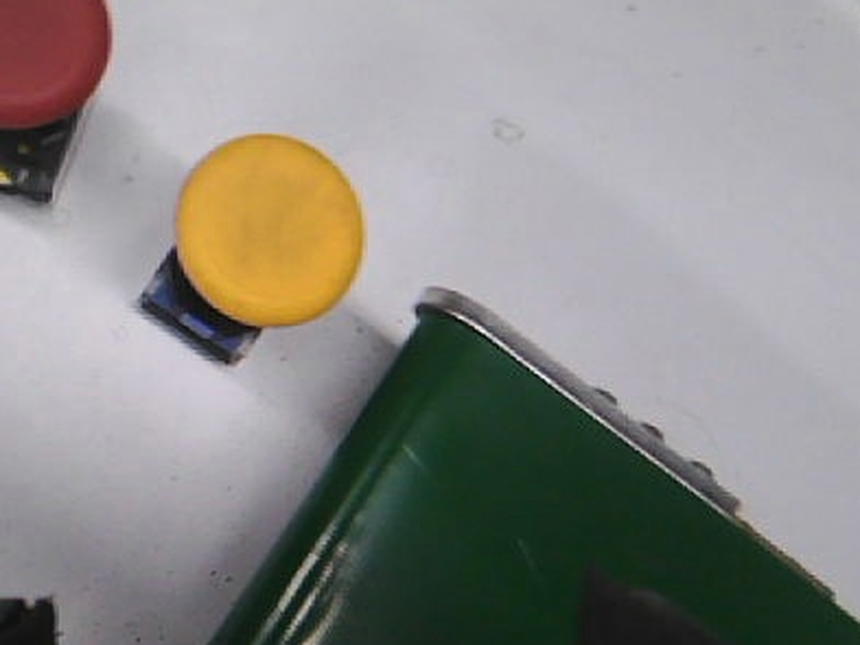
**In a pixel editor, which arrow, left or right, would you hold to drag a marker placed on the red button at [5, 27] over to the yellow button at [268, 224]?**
Right.

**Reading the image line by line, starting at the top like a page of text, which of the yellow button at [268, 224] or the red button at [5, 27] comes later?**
The yellow button.

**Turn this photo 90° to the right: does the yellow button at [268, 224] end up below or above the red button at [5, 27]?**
Below.

